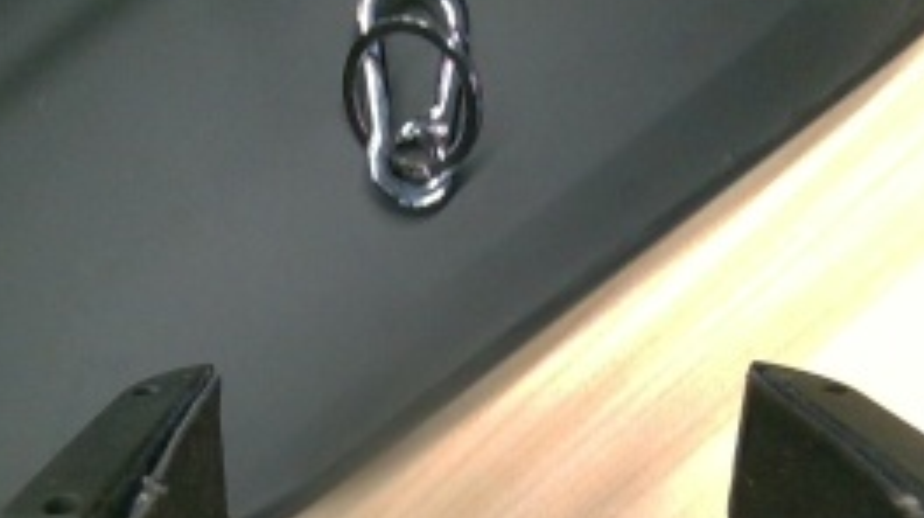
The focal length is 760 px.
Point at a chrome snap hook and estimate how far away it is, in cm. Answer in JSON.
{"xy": [414, 5], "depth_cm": 15.9}
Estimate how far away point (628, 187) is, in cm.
16.0
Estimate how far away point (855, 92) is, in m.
0.161
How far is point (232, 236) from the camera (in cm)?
15.7
